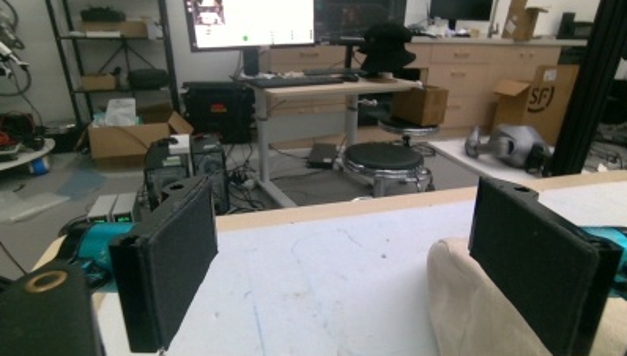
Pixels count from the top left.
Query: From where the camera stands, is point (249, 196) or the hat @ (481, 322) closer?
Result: the hat @ (481, 322)
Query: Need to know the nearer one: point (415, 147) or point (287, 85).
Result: point (287, 85)
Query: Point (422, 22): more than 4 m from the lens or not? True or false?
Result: false
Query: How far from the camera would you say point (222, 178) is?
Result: 1.70 m
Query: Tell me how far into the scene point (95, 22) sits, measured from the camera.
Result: 2.50 m
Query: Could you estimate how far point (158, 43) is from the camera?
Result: 2.79 m
